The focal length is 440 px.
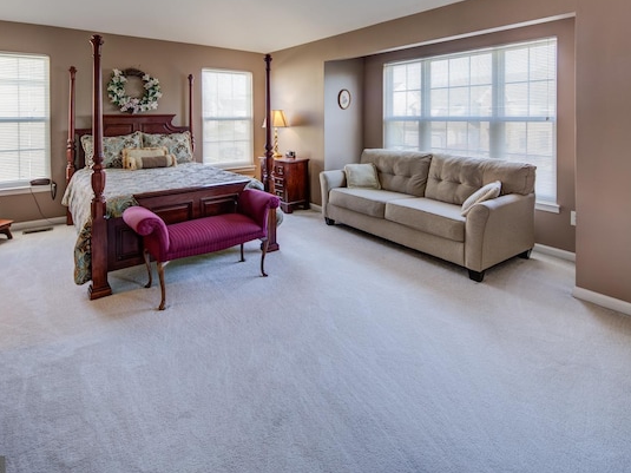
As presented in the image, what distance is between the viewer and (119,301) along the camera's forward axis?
11.3ft

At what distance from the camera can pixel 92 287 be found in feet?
11.5

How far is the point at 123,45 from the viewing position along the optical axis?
602 centimetres

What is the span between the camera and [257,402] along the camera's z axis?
2.20 m

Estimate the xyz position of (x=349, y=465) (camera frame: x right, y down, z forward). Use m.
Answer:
(0.14, 0.93, 1.80)

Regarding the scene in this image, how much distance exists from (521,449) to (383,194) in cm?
369

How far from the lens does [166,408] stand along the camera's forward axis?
84.2 inches

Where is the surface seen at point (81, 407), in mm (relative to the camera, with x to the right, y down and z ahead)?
(-1154, 844, 2135)

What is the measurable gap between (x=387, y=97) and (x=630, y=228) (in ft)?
13.0

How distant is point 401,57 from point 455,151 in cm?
159

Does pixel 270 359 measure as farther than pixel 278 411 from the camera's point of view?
Yes

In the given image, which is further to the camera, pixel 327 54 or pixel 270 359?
pixel 327 54

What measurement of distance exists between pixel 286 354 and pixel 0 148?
4.99 metres

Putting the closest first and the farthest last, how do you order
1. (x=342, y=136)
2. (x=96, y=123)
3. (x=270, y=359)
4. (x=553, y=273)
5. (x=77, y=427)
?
(x=77, y=427) → (x=270, y=359) → (x=96, y=123) → (x=553, y=273) → (x=342, y=136)

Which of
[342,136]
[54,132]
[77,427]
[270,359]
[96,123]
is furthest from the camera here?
[342,136]

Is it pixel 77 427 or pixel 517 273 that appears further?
pixel 517 273

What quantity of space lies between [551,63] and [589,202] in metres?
1.83

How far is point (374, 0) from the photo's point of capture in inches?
189

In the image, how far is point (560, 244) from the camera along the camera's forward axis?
14.9 ft

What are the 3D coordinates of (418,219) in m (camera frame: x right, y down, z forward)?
(1.02, -0.17, 4.39)

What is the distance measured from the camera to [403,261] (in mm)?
4463

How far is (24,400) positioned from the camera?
7.15 feet

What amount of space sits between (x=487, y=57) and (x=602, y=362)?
366 cm
